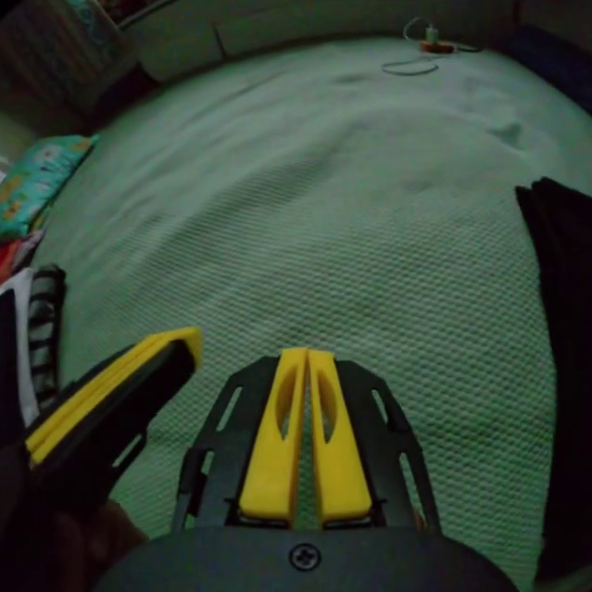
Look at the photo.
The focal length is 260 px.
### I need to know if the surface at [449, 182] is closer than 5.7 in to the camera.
no

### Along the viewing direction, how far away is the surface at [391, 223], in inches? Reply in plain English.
The surface at [391, 223] appears at a camera distance of 10.4 in.

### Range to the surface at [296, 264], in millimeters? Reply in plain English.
The surface at [296, 264] sits 271 mm from the camera.

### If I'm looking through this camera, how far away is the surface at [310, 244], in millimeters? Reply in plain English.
The surface at [310, 244] appears at a camera distance of 278 mm.

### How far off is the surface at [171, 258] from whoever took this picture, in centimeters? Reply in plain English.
The distance between the lens and the surface at [171, 258] is 32.7 cm.

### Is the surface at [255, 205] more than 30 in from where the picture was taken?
no

